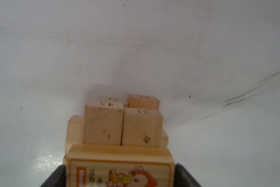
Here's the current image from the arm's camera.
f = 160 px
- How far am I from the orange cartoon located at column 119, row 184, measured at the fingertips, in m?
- Approximately 0.008 m.
